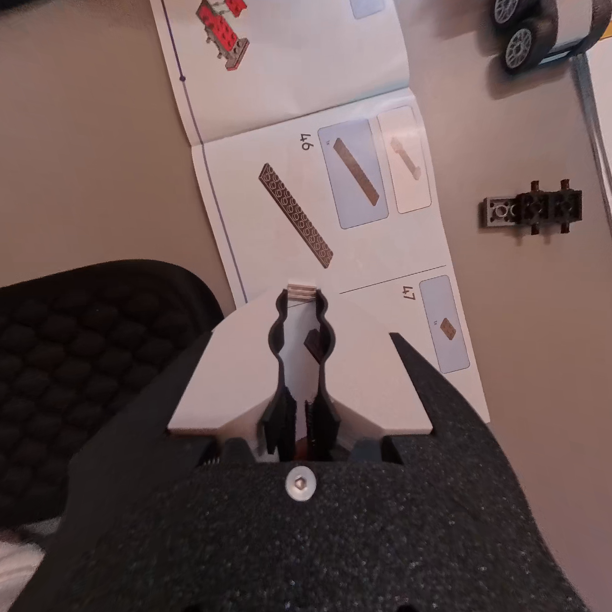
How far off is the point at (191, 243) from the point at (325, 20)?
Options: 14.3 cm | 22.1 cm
14.3 cm
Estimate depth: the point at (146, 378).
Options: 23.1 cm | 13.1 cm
13.1 cm
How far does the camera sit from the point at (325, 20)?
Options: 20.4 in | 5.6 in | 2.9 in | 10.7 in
5.6 in
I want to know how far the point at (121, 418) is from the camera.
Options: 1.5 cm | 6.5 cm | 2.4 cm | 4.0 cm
6.5 cm
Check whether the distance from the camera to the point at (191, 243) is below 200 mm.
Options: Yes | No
Yes
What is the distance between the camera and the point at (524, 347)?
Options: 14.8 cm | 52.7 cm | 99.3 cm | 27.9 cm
14.8 cm
